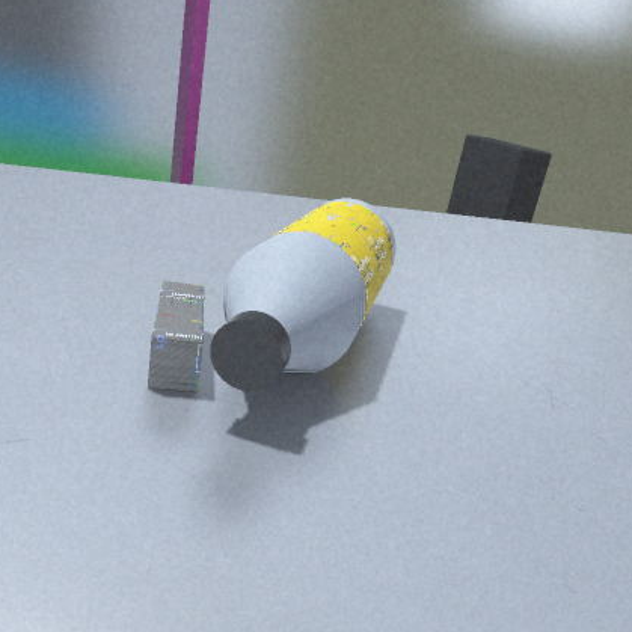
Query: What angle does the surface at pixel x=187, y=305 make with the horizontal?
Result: 0°
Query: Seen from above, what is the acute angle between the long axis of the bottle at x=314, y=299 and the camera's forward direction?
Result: 10°
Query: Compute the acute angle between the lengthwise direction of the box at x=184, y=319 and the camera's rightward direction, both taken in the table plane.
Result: 81°
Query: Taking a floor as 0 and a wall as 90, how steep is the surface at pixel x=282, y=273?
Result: 26°
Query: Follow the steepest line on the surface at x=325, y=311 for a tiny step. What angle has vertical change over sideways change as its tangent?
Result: 65°
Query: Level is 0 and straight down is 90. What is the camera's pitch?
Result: 19°
